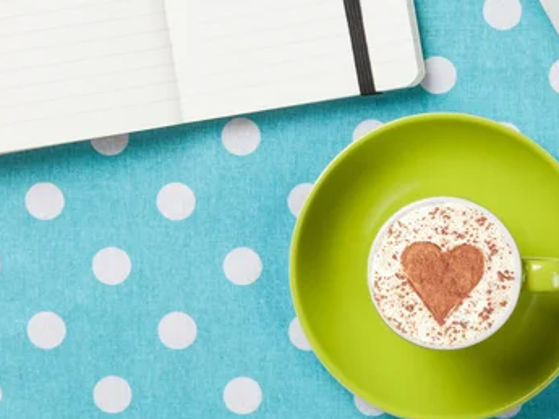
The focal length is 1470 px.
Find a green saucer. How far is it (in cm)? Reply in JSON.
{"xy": [401, 185], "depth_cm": 61.8}
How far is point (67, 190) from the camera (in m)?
0.628
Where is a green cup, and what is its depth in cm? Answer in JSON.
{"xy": [524, 266], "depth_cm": 58.2}
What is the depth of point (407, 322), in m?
0.577
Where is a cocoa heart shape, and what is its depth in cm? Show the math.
Pixel: (443, 275)
Edge pixels: (402, 267), (480, 279)
Apparent span = sqrt((480 - 402)^2 + (279 - 267)^2) = 79 px
True span ≈ 3.1 cm
Depth = focal length * true span / apparent span = 1470 * 3.1 / 79 = 57.7 cm
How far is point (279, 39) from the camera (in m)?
0.609
